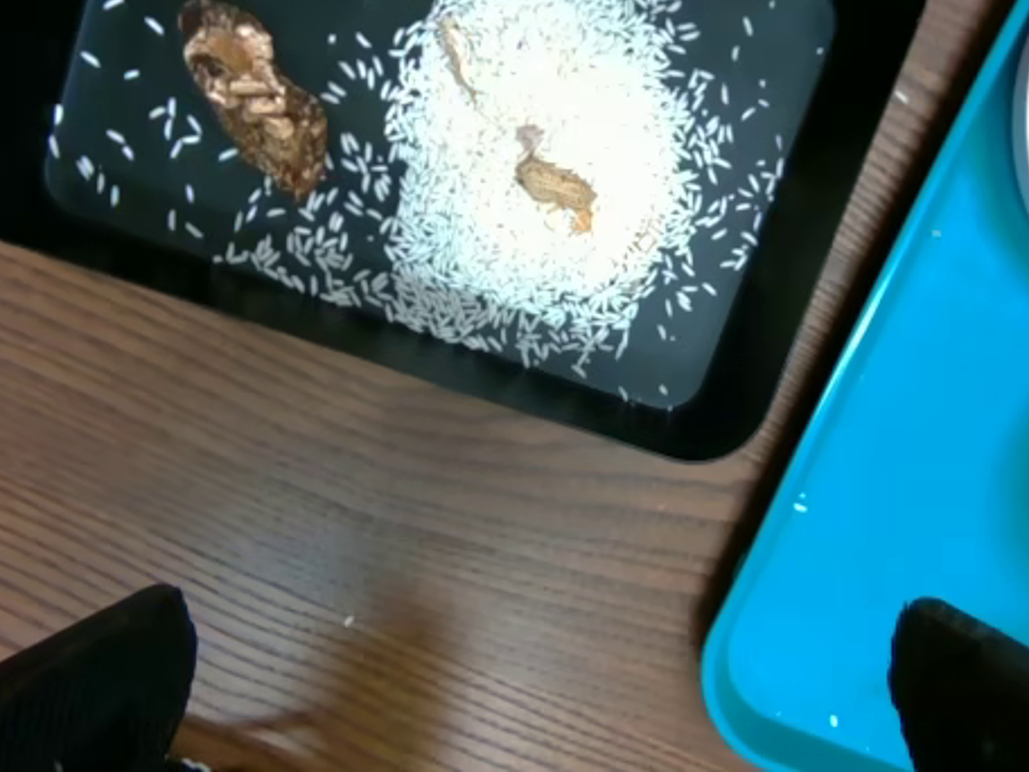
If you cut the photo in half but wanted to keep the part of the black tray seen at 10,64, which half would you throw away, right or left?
right
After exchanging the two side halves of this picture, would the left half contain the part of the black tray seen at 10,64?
no
